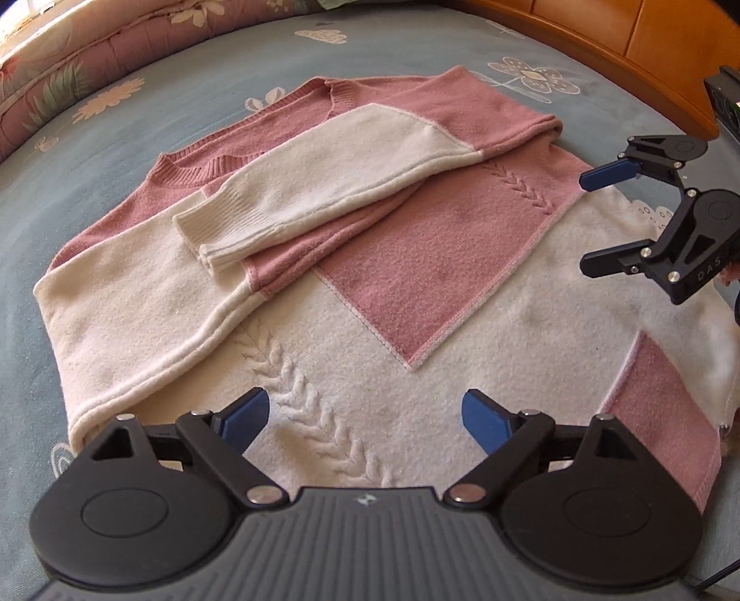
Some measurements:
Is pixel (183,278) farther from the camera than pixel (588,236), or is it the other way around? pixel (588,236)
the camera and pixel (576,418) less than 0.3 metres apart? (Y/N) Y
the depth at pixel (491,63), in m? around 0.425 metres
